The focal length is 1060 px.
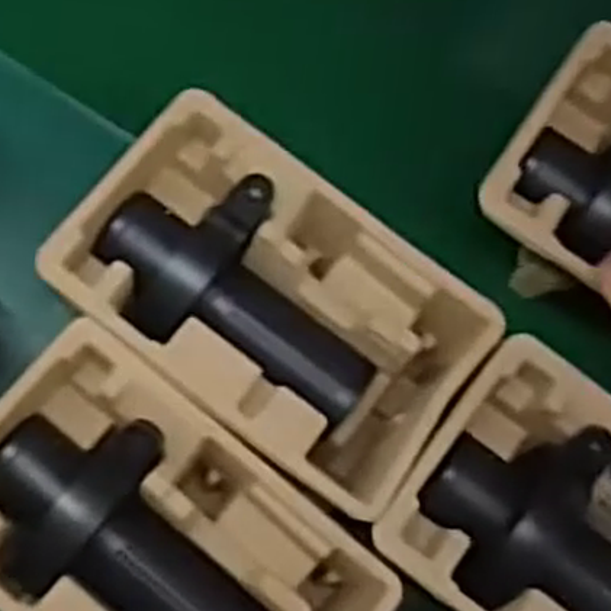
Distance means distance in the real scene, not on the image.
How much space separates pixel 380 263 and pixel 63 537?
0.756 feet

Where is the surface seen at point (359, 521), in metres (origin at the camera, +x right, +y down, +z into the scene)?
(0.027, 0.114, 0.563)

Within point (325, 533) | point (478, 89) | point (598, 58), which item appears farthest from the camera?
point (478, 89)

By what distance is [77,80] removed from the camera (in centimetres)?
94.9

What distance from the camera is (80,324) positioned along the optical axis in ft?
1.849

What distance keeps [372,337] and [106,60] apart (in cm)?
47.3

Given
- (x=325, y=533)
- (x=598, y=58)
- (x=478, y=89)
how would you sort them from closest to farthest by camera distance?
(x=325, y=533) → (x=598, y=58) → (x=478, y=89)

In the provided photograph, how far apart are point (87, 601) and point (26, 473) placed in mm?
76

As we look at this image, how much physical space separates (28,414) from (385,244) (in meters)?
0.220

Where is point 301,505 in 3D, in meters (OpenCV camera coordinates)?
(-0.003, 0.104, 0.555)

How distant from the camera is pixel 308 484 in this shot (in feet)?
1.832

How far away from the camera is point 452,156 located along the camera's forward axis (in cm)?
85.7

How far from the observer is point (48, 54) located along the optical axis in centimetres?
94.2

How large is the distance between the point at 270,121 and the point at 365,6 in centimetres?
12.2

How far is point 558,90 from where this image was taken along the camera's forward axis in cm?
64.5

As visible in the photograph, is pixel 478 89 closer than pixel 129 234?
No

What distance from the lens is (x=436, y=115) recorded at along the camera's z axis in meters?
0.868

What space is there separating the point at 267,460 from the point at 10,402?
5.53 inches

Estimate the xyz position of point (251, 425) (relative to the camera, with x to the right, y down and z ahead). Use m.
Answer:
(-0.029, 0.064, 0.562)

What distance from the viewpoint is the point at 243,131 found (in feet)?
1.969

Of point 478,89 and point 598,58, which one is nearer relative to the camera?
point 598,58

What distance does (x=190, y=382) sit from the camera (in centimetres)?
56.3
